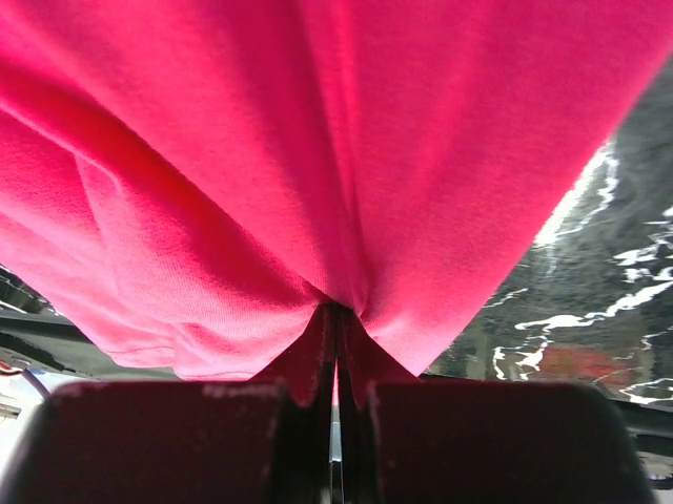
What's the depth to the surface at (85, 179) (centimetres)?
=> 10.4 cm
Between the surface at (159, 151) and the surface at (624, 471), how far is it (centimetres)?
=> 9.7 cm
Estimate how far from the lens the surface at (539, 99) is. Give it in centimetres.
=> 6.8 cm
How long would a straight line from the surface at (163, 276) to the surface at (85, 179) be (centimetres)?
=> 3.3 cm
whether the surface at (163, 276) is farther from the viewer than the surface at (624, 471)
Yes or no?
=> Yes
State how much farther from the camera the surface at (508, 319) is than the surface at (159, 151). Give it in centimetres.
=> 4.7 cm
